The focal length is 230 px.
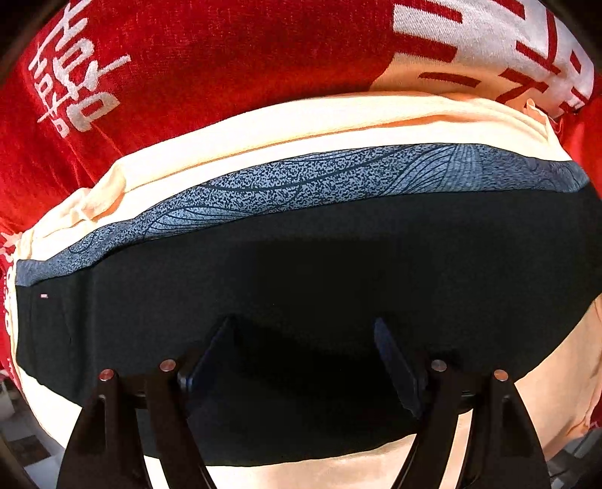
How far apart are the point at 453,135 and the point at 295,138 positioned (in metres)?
0.136

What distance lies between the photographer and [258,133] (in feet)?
0.536

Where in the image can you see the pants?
[320, 263]

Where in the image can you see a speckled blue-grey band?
(338, 176)

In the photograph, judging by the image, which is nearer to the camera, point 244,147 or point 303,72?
point 303,72

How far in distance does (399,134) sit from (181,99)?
17.5 cm

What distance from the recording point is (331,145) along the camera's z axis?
0.519 ft

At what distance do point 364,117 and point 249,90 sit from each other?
9.2 cm

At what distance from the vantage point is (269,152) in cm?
16.3

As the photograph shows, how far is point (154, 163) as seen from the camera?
0.172 m

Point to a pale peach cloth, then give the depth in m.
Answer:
(301,124), 0.160 m

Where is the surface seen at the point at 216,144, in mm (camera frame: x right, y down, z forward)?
(-72, -92, 167)

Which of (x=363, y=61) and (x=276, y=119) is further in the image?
(x=276, y=119)

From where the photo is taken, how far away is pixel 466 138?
5.76 inches

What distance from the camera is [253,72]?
0.127 meters

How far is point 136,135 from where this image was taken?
153 millimetres

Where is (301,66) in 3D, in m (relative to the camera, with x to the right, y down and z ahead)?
(-0.002, -0.137, 0.127)

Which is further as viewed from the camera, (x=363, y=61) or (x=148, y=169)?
(x=148, y=169)

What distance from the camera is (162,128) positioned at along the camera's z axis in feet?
0.513

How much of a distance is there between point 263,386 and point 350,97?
215mm
